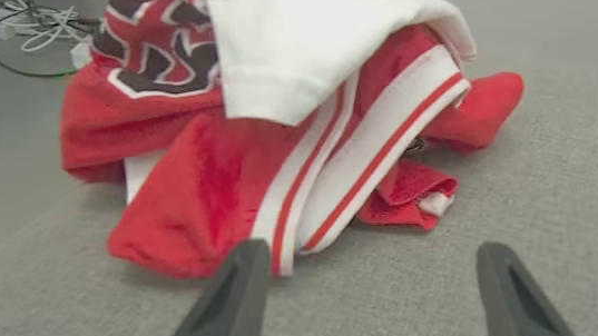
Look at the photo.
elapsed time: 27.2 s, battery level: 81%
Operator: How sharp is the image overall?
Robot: Somewhat soft and blurry
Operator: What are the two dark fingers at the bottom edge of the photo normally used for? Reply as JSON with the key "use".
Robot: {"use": "gripping and picking up objects"}
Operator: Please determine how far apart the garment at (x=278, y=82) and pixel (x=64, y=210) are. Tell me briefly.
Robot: Best guess: 0.147 meters.
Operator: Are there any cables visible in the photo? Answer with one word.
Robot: Yes
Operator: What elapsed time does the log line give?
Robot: The elapsed time given is 27.2 s.
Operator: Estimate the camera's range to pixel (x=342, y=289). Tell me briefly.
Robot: Around 0.210 meters.
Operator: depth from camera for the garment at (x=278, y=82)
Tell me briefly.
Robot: Close to 0.182 meters.
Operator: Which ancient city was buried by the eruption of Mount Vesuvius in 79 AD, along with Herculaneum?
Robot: Pompeii
